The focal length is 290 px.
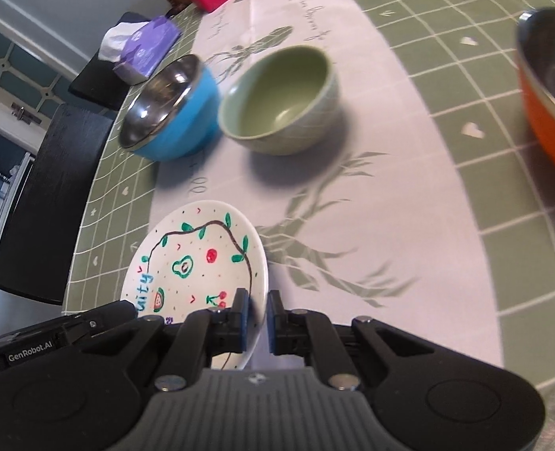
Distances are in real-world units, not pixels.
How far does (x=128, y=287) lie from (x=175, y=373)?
17.4cm

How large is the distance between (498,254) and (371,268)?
0.080m

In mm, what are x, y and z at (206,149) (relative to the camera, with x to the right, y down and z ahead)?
(-77, -83, 310)

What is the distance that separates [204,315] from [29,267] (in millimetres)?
472

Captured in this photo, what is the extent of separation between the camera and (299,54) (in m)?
0.213

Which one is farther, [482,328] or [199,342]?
[482,328]

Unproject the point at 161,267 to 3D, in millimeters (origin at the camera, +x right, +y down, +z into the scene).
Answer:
(-85, 31, 207)

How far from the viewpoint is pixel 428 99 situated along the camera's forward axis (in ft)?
0.634

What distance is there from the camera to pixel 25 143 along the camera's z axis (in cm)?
132.9

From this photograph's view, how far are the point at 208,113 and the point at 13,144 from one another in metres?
1.987

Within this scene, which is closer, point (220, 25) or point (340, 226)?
point (340, 226)

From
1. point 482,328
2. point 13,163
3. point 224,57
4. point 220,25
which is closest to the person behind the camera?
point 482,328

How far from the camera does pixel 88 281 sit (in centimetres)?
35.1

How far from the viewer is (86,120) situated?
52.9 centimetres

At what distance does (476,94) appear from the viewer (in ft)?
0.565

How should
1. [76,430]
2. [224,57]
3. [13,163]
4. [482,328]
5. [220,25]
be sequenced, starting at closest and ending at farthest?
[76,430], [482,328], [224,57], [220,25], [13,163]

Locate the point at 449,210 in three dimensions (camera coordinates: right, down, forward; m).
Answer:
(0.105, -0.009, 0.159)

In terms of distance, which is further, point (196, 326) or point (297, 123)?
point (297, 123)

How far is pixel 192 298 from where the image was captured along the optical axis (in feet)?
0.616

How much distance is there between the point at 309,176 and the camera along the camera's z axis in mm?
225

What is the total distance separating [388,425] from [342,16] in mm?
384

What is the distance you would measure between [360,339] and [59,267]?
50.8cm

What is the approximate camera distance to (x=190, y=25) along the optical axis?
1.886 ft
